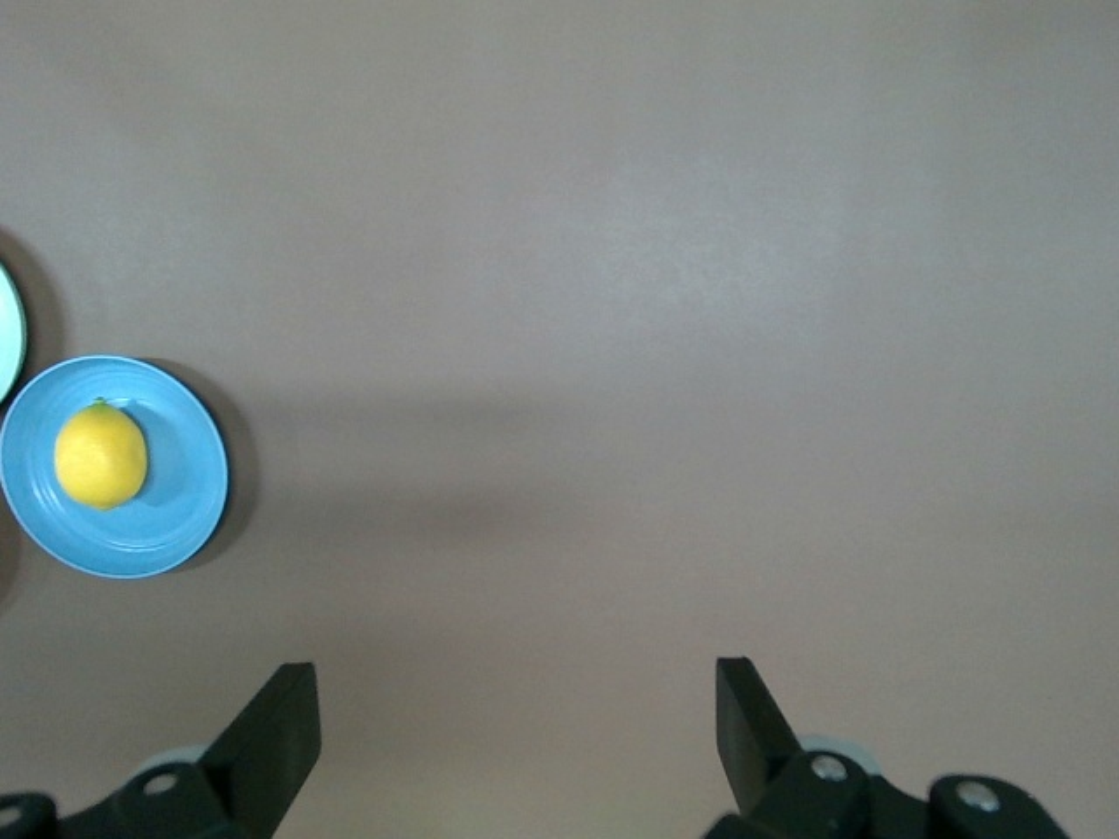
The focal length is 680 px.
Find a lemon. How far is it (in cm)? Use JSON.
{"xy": [100, 458], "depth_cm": 54.2}
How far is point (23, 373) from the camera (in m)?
0.595
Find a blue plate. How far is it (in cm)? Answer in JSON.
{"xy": [173, 509], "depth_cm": 60.3}
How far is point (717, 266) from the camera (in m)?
0.574
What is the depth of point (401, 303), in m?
0.582
